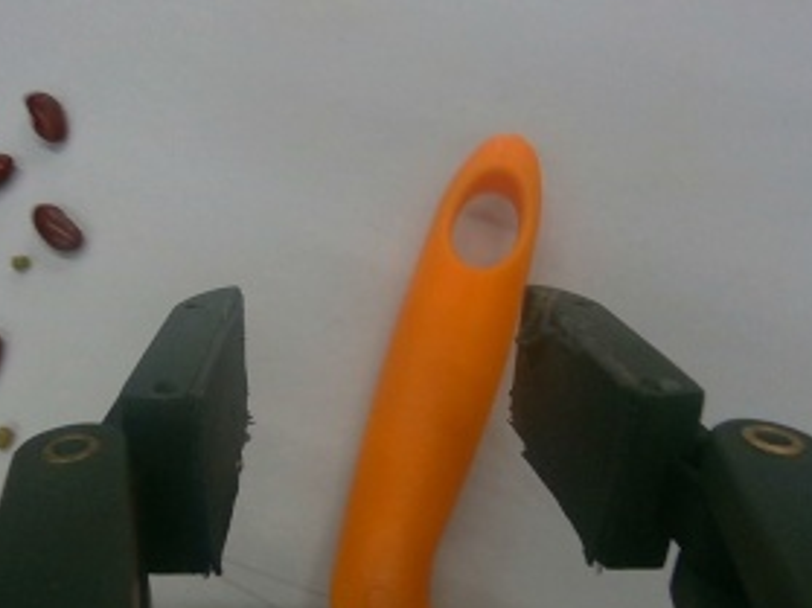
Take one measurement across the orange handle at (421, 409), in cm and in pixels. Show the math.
Real size ≈ 2.4 cm
Edge pixels: (373, 401), (487, 420)
Size in pixels = sqrt((487 - 373)^2 + (420 - 401)^2) = 116 px
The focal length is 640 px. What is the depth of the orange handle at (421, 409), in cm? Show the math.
Distance = focal length * real size / size in pixels = 640 * 2.4 / 116 = 13.2 cm
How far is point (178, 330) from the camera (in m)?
0.090
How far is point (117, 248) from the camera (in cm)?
16.0
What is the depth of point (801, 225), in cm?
15.1
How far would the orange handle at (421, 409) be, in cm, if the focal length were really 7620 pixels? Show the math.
Distance = focal length * real size / size in pixels = 7620 * 2.4 / 116 = 157.7 cm
